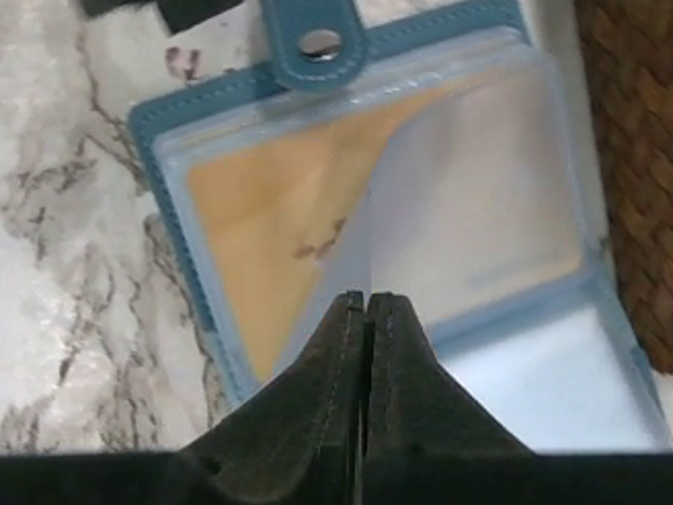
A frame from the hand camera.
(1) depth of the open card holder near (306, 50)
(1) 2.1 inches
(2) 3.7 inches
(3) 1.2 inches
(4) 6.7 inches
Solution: 4
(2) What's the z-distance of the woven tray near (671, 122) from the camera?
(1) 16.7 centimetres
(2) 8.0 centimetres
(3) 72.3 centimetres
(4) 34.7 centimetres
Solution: 1
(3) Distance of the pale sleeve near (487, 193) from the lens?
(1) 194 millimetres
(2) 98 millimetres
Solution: 1
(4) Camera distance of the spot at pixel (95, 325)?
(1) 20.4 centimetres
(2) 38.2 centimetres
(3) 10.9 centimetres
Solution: 1
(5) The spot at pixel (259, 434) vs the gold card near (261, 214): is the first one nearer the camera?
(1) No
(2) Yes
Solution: 2
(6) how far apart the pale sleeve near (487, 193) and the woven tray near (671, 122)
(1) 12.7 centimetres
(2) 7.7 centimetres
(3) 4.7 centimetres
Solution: 3
